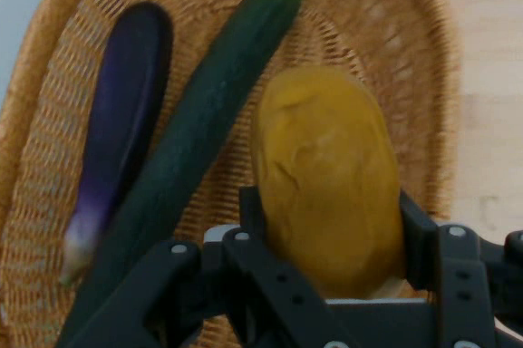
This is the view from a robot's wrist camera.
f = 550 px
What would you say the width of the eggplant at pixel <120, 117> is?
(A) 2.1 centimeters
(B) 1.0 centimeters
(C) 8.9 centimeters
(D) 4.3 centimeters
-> D
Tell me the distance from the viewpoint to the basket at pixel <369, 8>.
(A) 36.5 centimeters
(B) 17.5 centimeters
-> A
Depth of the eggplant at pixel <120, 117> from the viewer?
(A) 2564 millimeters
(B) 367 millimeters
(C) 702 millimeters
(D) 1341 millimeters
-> B
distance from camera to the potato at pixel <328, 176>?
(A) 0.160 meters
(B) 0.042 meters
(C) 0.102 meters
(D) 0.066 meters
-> A
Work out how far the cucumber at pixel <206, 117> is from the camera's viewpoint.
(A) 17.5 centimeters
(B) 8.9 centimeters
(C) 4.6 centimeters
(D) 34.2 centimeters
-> D
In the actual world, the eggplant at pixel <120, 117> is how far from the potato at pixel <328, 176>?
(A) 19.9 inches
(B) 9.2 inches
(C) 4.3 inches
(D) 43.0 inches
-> B
